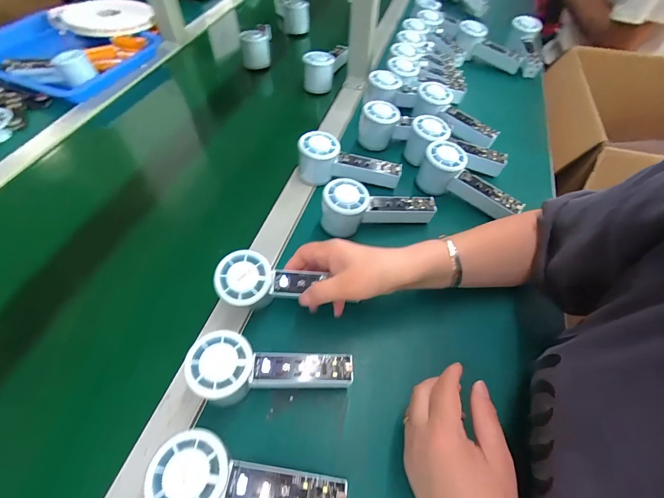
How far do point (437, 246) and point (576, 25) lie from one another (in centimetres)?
120.6

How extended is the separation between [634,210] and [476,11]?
3.520 feet

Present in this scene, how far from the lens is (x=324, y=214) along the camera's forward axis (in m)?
0.44

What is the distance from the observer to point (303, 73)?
2.104 feet

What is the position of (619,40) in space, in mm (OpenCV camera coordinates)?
(692, -502, 796)

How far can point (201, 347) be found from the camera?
29.9 cm

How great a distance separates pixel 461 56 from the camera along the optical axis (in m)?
0.76

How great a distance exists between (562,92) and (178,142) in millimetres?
1056

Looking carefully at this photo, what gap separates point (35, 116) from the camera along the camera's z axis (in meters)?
0.59

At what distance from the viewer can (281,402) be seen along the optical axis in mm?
330

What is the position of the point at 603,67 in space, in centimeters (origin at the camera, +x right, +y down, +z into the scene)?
(67.9, -45.4, 82.8)

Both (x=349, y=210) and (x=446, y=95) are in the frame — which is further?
(x=446, y=95)

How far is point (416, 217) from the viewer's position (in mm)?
458

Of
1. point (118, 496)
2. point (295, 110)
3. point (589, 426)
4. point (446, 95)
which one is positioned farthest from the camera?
point (295, 110)

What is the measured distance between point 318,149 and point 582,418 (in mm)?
399

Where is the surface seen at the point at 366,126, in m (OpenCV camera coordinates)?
(0.056, -0.201, 0.542)

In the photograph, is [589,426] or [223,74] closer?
[589,426]

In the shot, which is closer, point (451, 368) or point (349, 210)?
point (451, 368)

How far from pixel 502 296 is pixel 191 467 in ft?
1.13

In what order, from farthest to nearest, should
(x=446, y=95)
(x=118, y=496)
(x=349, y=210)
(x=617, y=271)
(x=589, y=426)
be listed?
(x=446, y=95) > (x=349, y=210) > (x=118, y=496) > (x=617, y=271) > (x=589, y=426)

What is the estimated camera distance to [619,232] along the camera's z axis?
0.24 metres

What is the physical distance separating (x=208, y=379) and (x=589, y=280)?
325 mm

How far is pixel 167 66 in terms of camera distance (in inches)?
30.47
